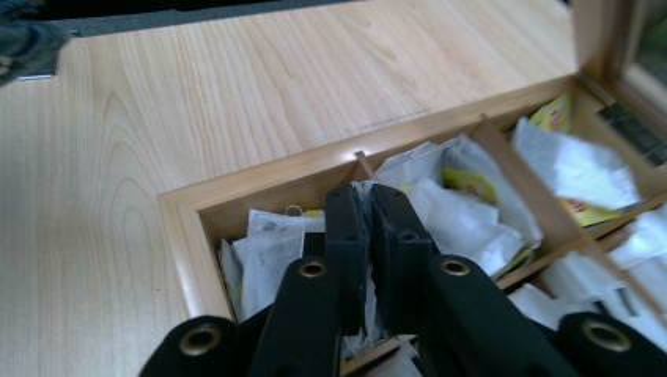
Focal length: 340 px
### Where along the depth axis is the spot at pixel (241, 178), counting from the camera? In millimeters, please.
That's 131 millimeters.

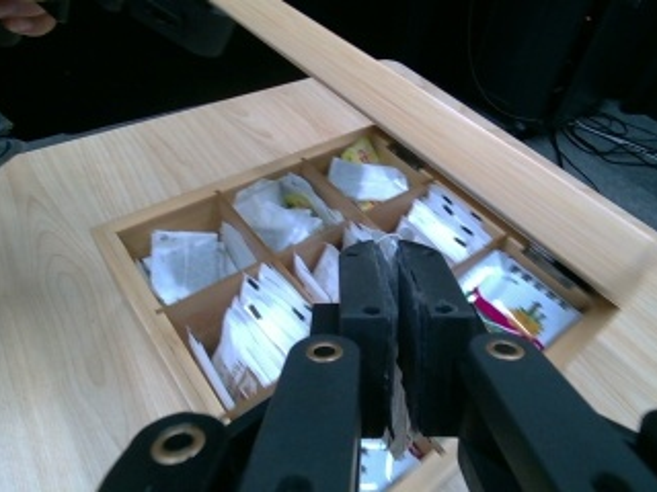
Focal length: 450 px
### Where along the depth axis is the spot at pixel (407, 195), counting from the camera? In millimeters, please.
That's 319 millimeters.

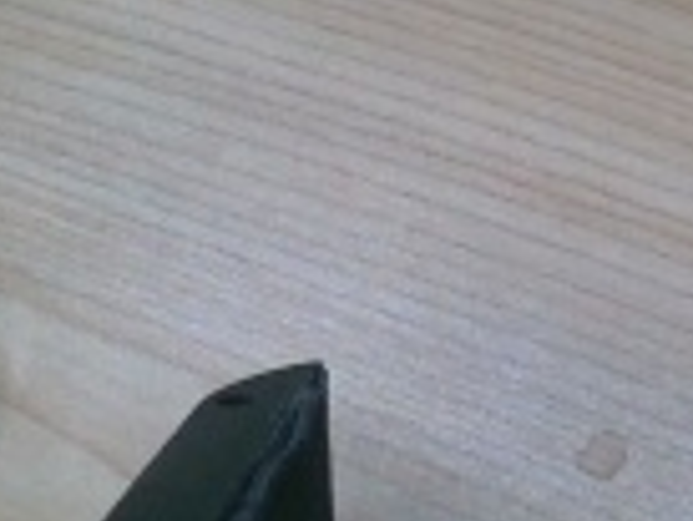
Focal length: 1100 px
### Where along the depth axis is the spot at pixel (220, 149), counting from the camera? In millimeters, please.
That's 146 millimeters.

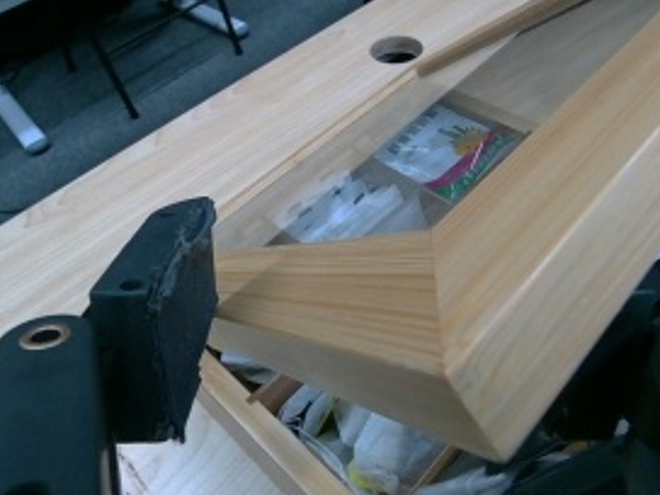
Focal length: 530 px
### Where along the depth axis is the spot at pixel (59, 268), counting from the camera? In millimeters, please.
That's 365 millimeters.

